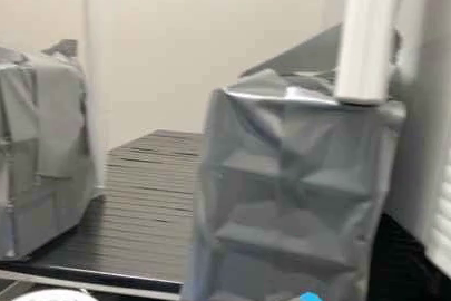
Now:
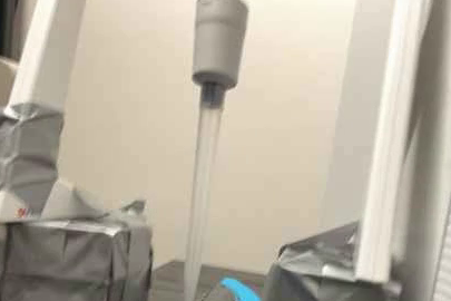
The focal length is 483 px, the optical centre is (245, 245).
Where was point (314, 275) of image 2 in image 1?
[274, 101]
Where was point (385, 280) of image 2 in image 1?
[381, 97]
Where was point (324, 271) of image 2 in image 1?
[290, 94]
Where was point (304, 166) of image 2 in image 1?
[304, 8]
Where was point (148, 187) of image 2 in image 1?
[123, 52]
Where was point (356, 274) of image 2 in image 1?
[338, 93]
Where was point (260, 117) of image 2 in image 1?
out of view
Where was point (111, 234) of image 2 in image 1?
out of view
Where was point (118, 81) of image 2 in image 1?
out of view
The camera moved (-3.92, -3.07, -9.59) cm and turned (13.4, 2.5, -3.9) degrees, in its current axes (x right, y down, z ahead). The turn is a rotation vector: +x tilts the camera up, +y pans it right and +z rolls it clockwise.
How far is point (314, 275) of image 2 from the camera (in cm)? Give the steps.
In image 1: (274, 101)
Lens distortion: small
Without the rotation = (274, 101) rotated by (-13.4, -2.5, 3.9) degrees = (258, 220)
Shift in x = 258 − 314 = -56 px
Pixels from centre = 258 − 245 = 13 px
Depth = (focal length × move right − pixels from centre × move ahead) / shift = (483 × (-3.92) − 13 × (-9.59)) / (-56) = (-1893.36 − (-124.67)) / (-56) = -1768.69 / (-56) = 31.6 cm
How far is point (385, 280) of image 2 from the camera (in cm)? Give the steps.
In image 1: (381, 97)
Lens distortion: small
Without the rotation = (381, 97) rotated by (-13.4, -2.5, 3.9) degrees = (359, 223)
Shift in y = 223 − 280 = -57 px
Pixels from centre = 223 − 245 = -22 px
Depth = (focal length × move down − pixels from centre × move ahead) / shift = (483 × (-3.07) − (-22) × (-9.59)) / (-57) = (-1482.81 − 210.98) / (-57) = -1693.79 / (-57) = 29.7 cm
